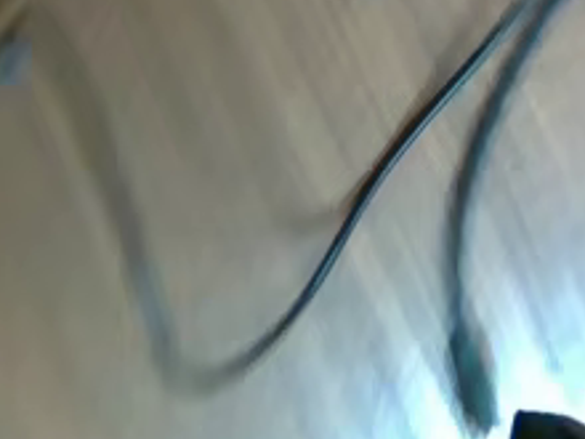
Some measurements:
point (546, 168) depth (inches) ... 10.2
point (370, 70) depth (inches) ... 9.9
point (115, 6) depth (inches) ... 10.0
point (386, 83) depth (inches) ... 10.0
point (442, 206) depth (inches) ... 10.6
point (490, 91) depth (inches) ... 9.9
